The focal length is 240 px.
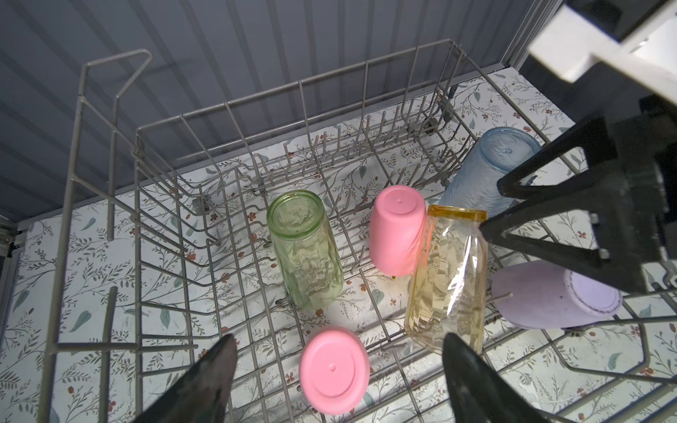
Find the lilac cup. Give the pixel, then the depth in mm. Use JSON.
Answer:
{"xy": [549, 296], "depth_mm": 248}

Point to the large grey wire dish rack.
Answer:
(300, 83)

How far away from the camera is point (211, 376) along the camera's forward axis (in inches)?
3.00

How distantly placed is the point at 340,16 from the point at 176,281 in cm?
50.1

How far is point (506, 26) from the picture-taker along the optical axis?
56.0 centimetres

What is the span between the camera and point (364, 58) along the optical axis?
484 mm

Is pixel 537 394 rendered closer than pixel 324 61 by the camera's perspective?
Yes

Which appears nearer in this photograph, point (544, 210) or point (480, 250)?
point (544, 210)

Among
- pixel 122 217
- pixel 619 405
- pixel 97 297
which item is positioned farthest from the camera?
pixel 122 217

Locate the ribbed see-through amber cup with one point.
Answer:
(449, 282)

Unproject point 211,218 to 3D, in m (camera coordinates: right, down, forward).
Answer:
(-0.238, 0.012, 0.441)

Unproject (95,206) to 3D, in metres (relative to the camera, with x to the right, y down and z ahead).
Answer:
(-0.474, -0.010, 0.462)

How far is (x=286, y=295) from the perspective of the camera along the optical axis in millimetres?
373

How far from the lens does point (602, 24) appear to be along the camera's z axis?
4.28 inches

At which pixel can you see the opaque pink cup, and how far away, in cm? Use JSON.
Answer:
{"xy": [334, 369], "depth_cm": 20.9}

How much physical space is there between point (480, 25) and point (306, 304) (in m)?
0.65

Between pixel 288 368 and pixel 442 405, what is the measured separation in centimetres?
21.0

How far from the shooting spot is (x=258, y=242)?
1.369 ft

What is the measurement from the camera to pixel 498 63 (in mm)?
635

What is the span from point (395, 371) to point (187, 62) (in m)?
0.53

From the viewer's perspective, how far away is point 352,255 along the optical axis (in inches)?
15.83
